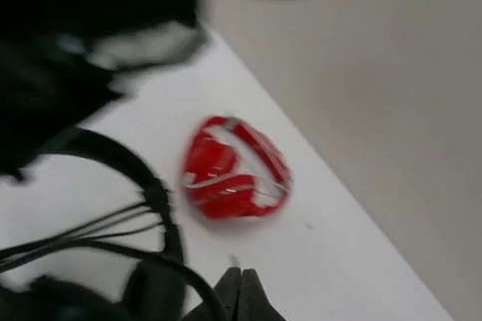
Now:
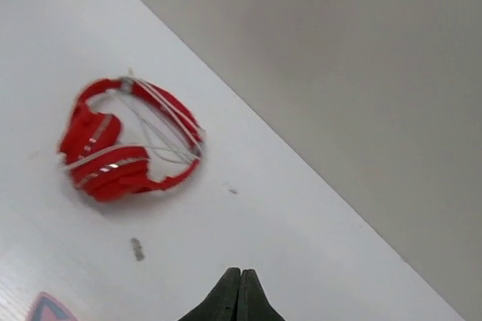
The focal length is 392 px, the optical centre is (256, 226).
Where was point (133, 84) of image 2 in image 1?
[236, 124]
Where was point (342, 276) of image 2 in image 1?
[395, 313]
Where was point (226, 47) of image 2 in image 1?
[311, 104]
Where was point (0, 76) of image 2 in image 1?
[131, 101]
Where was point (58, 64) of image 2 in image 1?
[175, 98]
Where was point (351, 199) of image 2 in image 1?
[401, 246]
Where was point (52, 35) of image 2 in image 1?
[171, 74]
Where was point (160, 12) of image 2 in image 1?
[254, 68]
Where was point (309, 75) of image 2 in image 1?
[387, 137]
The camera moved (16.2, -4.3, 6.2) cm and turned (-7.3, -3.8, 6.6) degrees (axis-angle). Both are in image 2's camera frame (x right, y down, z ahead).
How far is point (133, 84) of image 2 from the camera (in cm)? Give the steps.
In image 1: (236, 124)
Lens distortion: small
Corrected for the turn = (236, 124) rotated by (7.3, 3.8, -6.6) degrees = (247, 71)
Shift in x = 247 − 133 = 114 px
Pixels from centre = 247 − 256 = -9 px
Depth = (focal length × move right − pixels from centre × move ahead) / shift = (392 × 16.2 − (-9) × 6.2) / 114 = (6350.4 − (-55.8)) / 114 = 6406.2 / 114 = 56.2 cm
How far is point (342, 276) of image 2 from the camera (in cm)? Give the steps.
In image 1: (395, 313)
Lens distortion: small
Corrected for the turn = (395, 313) rotated by (7.3, 3.8, -6.6) degrees = (429, 245)
Shift in x = 429 − 342 = 87 px
Pixels from centre = 429 − 256 = 173 px
Depth = (focal length × move right − pixels from centre × move ahead) / shift = (392 × 16.2 − 173 × 6.2) / 87 = (6350.4 − 1072.6) / 87 = 5277.8 / 87 = 60.7 cm
